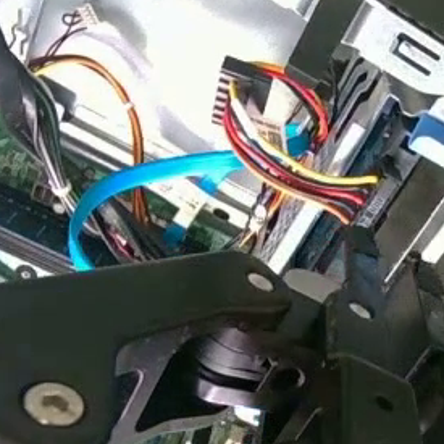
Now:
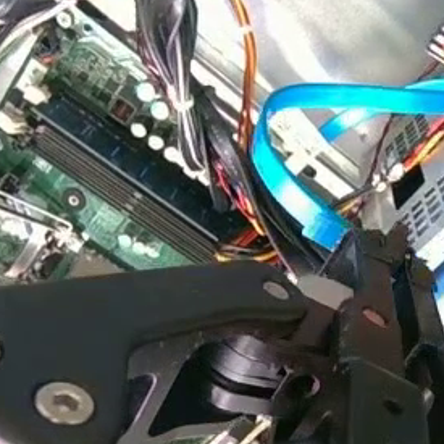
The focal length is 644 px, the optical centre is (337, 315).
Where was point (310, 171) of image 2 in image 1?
[222, 215]
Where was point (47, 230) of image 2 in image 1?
hidden
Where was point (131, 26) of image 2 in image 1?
hidden
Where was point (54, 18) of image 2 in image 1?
out of view
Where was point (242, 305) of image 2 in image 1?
on the gripper
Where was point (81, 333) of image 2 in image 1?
on the gripper
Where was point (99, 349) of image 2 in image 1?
on the gripper
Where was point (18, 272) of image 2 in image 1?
out of view
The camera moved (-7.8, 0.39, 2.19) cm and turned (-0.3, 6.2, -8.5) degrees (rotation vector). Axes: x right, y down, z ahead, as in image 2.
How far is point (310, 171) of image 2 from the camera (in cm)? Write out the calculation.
In image 1: (222, 215)
Lens distortion: small
Corrected for the turn = (222, 215) rotated by (0.3, -6.2, 8.5) degrees = (165, 188)
Disparity in x = 165 - 310 = -145 px
Pixels from centre = 165 - 337 = -172 px
Depth = (focal length · move right - pixels from centre · move ahead) / disparity = (644 · (-7.8) - (-172) · 2.19) / (-145) = (-5023.2 - (-376.68)) / (-145) = -4646.52 / (-145) = 32.0 cm
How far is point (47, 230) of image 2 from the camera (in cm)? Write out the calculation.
In image 1: hidden, so can't triangulate
Depth by eye ≈ 32.2 cm
